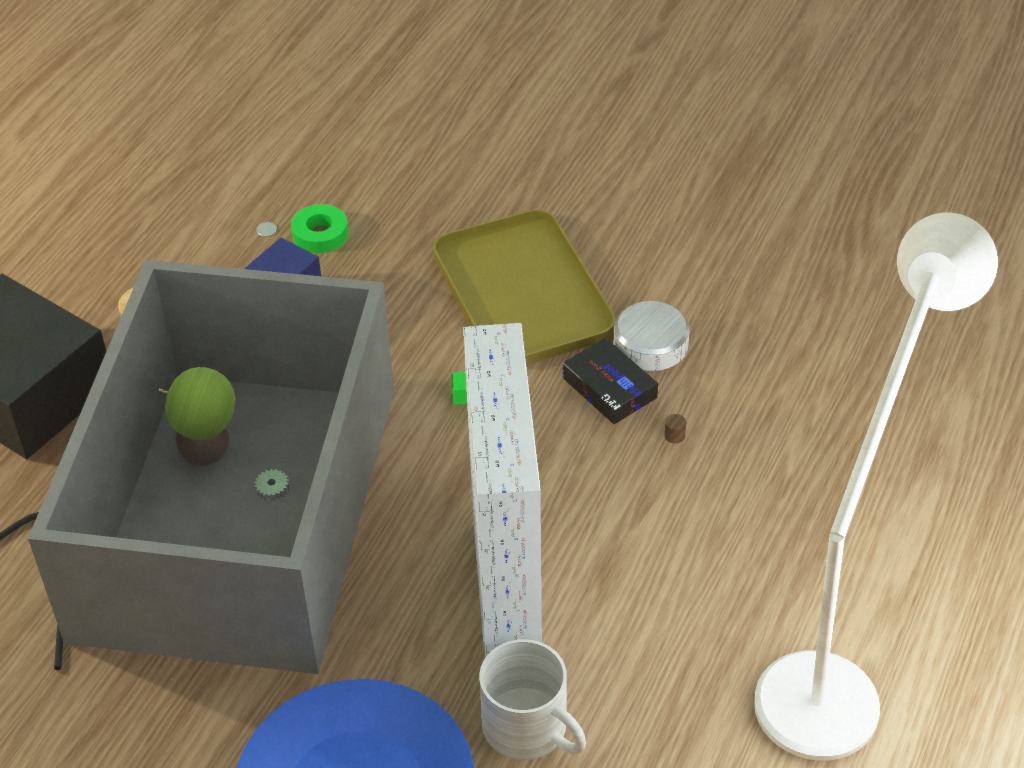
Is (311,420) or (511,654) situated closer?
(511,654)

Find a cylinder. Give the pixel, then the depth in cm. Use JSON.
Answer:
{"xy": [675, 428], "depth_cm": 195.9}

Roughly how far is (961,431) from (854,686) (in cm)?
37.5

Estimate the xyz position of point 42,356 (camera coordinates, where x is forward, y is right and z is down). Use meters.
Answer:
(1.956, -0.506, -0.030)

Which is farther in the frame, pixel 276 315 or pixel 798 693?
pixel 276 315

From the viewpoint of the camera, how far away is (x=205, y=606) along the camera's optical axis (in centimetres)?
172.3

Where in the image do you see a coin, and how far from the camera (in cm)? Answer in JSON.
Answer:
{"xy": [266, 229], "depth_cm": 221.8}

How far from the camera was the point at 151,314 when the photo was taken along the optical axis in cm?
193.9

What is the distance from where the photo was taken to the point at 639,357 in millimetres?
2031

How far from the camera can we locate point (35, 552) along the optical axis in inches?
66.94

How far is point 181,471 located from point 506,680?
17.80 inches

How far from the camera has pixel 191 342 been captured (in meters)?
2.007

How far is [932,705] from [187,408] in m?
0.798

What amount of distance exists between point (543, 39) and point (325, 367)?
696mm

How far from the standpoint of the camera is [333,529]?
70.16 inches

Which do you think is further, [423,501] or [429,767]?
[423,501]

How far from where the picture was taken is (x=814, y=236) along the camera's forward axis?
2.195 metres

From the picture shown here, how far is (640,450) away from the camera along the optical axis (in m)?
1.969

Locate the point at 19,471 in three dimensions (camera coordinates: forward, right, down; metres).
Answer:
(1.964, -0.533, 0.095)
